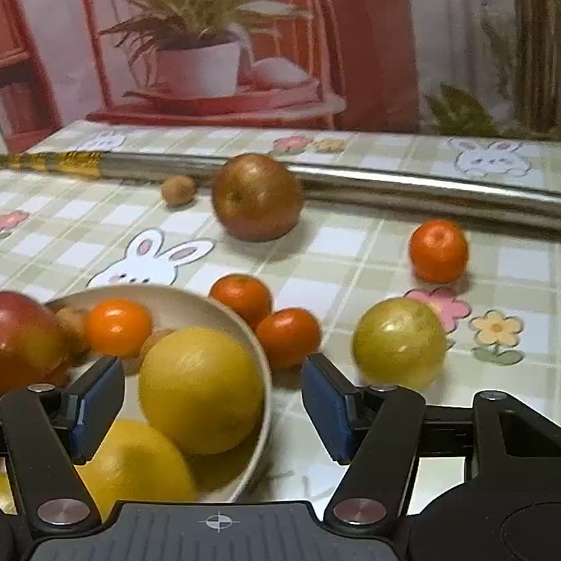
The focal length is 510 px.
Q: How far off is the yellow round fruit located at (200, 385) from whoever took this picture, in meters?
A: 0.194
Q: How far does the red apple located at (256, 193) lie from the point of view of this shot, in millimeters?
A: 344
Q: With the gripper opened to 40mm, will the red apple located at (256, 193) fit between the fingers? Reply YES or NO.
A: NO
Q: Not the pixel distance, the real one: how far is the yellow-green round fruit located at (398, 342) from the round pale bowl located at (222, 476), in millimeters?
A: 100
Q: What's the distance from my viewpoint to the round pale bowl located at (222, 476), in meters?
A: 0.211
